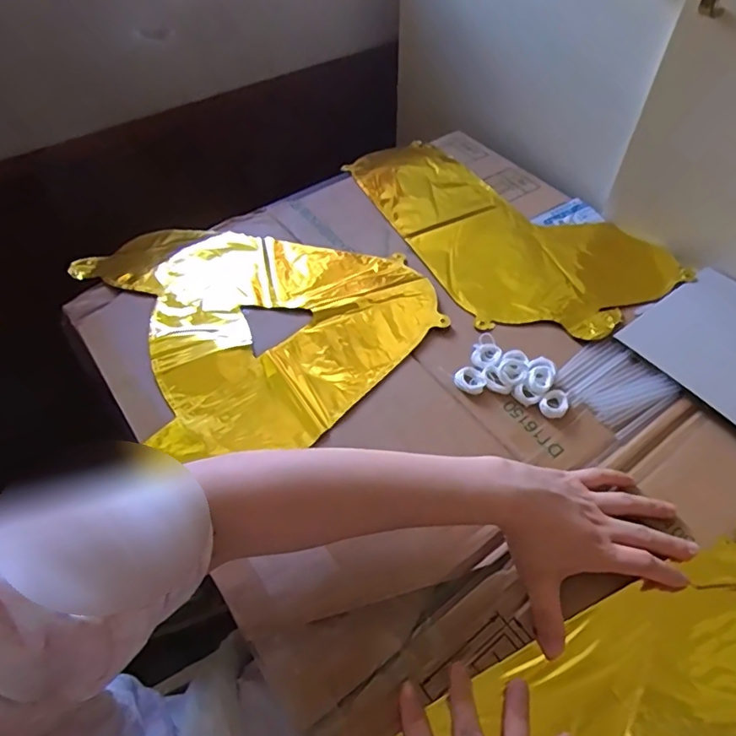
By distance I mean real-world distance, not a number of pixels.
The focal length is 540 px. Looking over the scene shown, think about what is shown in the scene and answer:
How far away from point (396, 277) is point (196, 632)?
0.619 metres

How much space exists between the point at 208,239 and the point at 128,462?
0.374 m

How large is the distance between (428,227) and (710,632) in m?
0.473

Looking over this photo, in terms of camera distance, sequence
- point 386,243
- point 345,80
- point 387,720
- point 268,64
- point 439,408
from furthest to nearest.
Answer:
point 268,64 > point 345,80 > point 386,243 > point 439,408 > point 387,720

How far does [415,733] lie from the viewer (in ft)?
1.097

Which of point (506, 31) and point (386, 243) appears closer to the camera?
point (386, 243)

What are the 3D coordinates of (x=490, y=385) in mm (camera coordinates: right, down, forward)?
(113, 16, 495)

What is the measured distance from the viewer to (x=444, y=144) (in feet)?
2.548

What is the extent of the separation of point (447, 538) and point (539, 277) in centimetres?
31.4

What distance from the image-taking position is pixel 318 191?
71.4cm

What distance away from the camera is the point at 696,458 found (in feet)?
1.497

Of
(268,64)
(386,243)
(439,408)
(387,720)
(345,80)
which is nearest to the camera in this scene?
(387,720)

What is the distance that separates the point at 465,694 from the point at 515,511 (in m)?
0.119

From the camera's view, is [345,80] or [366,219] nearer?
[366,219]

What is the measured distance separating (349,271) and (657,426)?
1.106ft

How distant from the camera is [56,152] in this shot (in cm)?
87.6

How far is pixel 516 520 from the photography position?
0.373 meters

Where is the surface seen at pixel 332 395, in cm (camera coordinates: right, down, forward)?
(-3.2, 2.5, 49.3)

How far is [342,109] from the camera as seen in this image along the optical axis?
42.82 inches

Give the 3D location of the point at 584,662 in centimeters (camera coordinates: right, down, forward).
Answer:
(14.7, 20.0, 36.5)

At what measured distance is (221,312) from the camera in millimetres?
565

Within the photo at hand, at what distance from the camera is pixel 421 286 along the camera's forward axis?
1.876 ft

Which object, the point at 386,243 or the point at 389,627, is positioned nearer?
the point at 389,627
